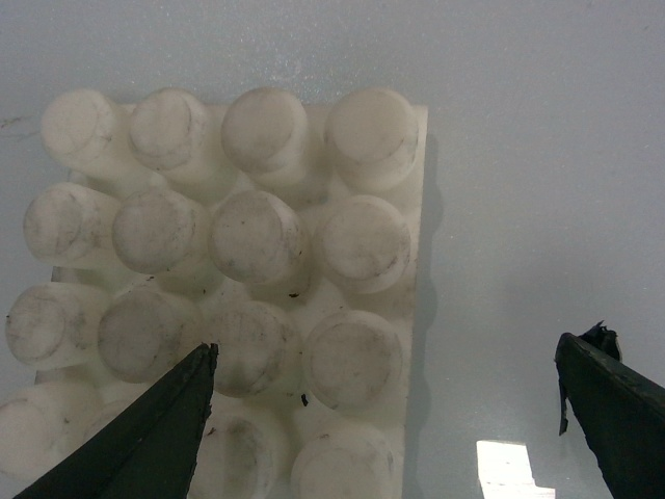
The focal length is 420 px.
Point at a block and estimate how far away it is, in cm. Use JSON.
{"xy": [250, 226], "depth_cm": 12.1}
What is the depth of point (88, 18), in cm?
18.4
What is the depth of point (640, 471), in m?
0.076
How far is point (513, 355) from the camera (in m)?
0.137
